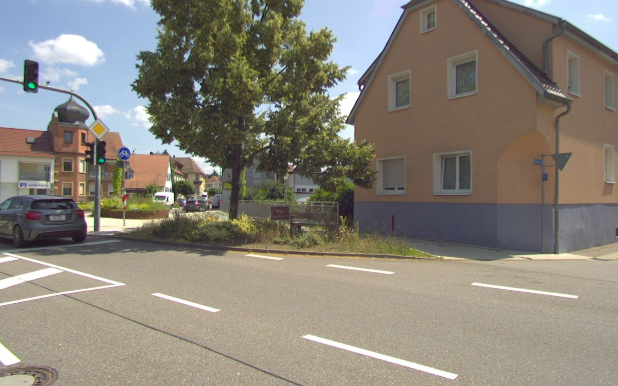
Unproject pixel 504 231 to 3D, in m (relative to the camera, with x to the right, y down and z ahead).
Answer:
(6.12, 1.18, 13.69)

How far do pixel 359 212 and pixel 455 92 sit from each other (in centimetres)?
607

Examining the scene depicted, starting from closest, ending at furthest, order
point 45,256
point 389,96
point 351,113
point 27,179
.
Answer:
1. point 45,256
2. point 389,96
3. point 351,113
4. point 27,179

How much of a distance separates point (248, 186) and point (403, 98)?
44129 millimetres

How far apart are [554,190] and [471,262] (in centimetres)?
492

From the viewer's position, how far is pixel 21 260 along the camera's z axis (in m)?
9.04

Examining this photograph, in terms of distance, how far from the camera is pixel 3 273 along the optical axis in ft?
24.4

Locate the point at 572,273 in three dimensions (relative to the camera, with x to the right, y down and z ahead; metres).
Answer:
(5.57, 1.66, 9.32)

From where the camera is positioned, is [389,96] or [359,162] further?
[389,96]

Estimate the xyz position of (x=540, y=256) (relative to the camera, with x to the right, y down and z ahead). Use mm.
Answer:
(6759, 1804, 12828)

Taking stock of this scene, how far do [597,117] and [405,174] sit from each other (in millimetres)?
7019

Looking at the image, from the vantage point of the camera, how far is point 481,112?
14168mm

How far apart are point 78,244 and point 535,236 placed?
14.0 metres

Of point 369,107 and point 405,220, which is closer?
point 405,220

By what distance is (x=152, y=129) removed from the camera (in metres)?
16.0

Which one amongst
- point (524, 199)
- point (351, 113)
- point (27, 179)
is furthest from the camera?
point (27, 179)

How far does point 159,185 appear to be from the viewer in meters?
74.7

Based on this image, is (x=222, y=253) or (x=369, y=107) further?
(x=369, y=107)

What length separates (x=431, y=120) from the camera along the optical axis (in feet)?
51.1

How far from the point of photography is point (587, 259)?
12.9 meters

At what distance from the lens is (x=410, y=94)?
16.4 m

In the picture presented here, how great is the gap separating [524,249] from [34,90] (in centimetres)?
1677

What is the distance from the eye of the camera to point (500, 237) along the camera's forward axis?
13724mm
